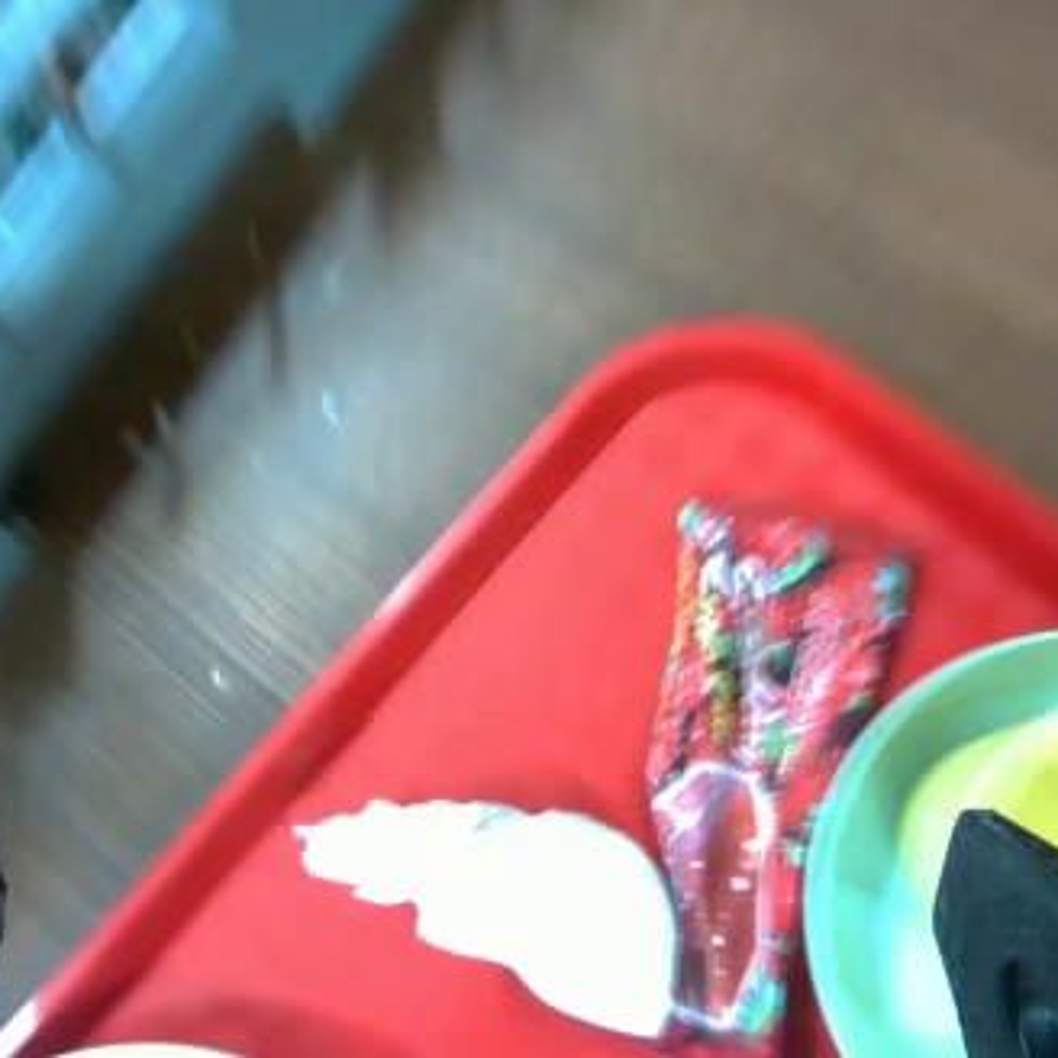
Q1. If a text caption were centered exactly between the white tissue and the red wrapper, on which side of the caption would the white tissue be: left or right?
A1. left

Q2. A robot computes the horizontal offset from the red wrapper to the white tissue in image pixels, with x increasing rightward. Is that offset positive or negative?
A2. negative

Q3. Suppose the arm on whichever side of the frame is closer handles the bowl seen at (982, 737). Is that the right-side arm?
A3. yes

